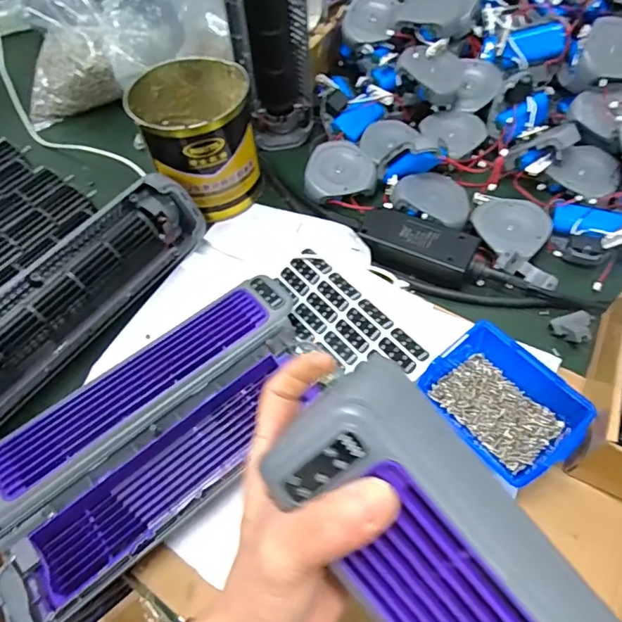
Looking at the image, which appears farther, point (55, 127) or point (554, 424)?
point (55, 127)

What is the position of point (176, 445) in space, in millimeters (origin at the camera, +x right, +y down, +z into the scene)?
(-107, 107, 398)

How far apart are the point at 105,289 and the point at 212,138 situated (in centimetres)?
17.7

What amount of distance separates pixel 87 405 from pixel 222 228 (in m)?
0.232

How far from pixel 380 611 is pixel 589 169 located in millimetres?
510

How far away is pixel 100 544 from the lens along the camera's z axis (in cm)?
36.3

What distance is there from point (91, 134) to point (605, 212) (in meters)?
0.598

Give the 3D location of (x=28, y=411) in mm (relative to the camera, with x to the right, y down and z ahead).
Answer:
(-243, 87, 429)

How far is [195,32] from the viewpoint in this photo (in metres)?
0.553

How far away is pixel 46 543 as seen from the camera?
0.357m

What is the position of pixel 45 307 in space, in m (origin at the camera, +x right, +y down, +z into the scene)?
(-0.233, -0.003, 0.438)

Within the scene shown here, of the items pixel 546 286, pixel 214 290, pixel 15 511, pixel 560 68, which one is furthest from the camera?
pixel 560 68

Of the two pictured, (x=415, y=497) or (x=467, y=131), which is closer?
(x=415, y=497)

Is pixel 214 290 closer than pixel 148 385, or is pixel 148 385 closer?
pixel 148 385

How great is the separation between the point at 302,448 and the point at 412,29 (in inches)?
21.92

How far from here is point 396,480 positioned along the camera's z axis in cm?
19.5

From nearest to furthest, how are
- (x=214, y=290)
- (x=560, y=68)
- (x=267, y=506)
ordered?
(x=267, y=506) < (x=214, y=290) < (x=560, y=68)

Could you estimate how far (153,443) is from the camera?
15.35 inches

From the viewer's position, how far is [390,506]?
19.0 centimetres

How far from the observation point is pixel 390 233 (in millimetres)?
491

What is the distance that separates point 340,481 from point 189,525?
0.694 ft

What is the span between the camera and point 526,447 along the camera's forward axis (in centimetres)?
37.9

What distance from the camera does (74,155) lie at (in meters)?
0.610
